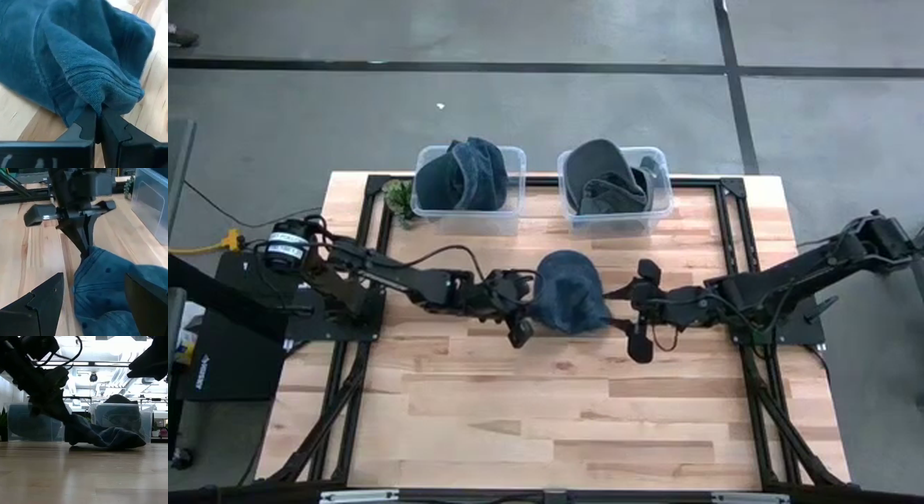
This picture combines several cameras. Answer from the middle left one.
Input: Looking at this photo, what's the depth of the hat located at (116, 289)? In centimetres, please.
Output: Around 23.6 centimetres.
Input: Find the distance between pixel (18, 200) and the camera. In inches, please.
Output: 22.0 inches or so.
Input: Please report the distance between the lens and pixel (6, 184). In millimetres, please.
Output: Roughly 504 millimetres from the viewpoint.
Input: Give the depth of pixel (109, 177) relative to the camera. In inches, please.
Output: About 8.8 inches from the camera.
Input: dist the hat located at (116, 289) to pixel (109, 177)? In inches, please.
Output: Close to 6.7 inches.
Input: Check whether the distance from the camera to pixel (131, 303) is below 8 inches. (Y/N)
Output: Y
